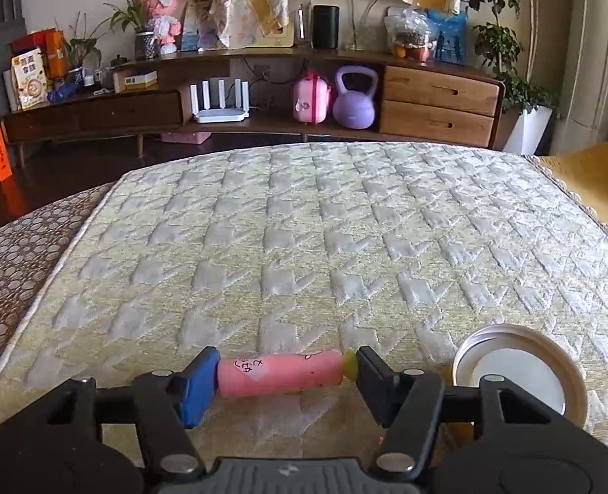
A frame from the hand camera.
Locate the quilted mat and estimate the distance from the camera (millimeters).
(340, 233), 269 mm
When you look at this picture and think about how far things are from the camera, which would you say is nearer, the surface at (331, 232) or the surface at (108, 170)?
the surface at (331, 232)
